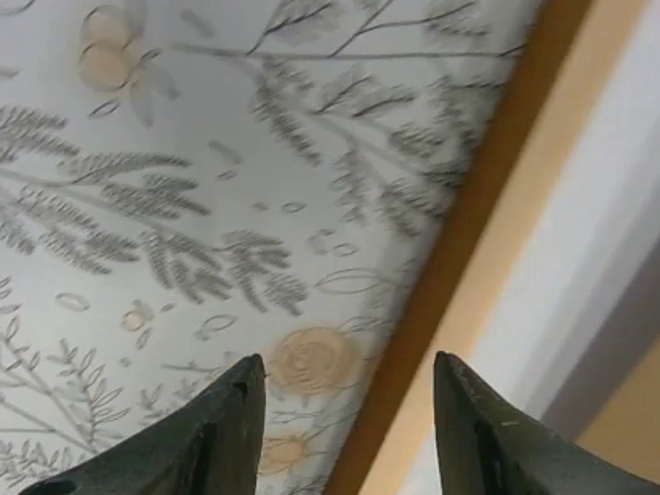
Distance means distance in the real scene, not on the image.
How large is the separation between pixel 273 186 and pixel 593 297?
0.13 metres

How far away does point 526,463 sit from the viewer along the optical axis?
0.08 meters

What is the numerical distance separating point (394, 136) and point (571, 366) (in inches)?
4.92

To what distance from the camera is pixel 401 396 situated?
0.655 ft

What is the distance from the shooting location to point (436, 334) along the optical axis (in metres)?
0.19

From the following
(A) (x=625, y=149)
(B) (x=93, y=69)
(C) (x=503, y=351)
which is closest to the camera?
(B) (x=93, y=69)

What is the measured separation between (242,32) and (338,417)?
128 millimetres

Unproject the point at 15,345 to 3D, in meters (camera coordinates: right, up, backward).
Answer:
(-0.083, -0.026, -0.168)

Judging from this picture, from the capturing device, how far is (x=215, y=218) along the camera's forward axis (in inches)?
6.61

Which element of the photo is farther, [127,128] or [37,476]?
[37,476]

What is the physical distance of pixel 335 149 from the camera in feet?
0.56

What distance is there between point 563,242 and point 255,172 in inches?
4.22

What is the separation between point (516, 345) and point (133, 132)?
0.485ft

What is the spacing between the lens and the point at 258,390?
0.14m

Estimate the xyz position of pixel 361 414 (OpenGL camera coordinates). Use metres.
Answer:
(0.011, -0.058, -0.215)

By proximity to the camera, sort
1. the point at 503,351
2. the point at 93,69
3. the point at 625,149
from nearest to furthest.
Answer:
the point at 93,69
the point at 625,149
the point at 503,351

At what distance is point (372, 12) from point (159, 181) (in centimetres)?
6.7

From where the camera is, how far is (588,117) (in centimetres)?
17.4

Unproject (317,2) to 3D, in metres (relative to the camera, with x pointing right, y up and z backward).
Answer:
(-0.003, 0.057, -0.151)

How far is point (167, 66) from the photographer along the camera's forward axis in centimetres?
14.8

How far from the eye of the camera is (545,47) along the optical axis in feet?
0.55

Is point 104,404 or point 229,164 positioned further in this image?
point 104,404

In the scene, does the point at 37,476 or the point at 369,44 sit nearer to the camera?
the point at 369,44
